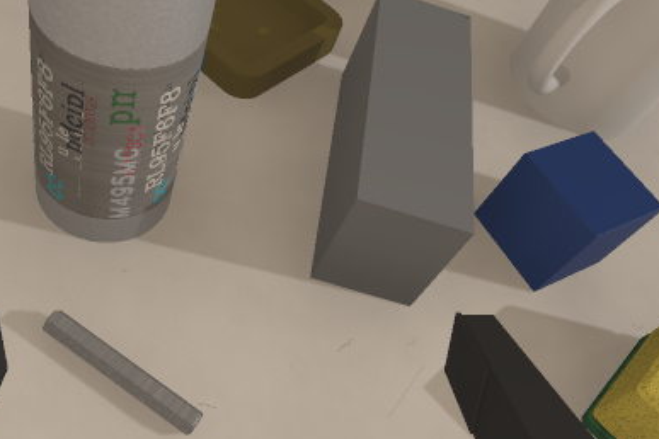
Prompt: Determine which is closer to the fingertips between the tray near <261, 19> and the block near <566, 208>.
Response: The block

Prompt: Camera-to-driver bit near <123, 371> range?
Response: 21.5 cm

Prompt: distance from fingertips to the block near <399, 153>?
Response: 13.8 cm

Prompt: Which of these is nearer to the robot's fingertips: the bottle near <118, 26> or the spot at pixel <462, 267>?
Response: The bottle near <118, 26>

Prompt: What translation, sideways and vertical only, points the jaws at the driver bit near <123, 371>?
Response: Left: 3.4 cm, then down: 6.8 cm

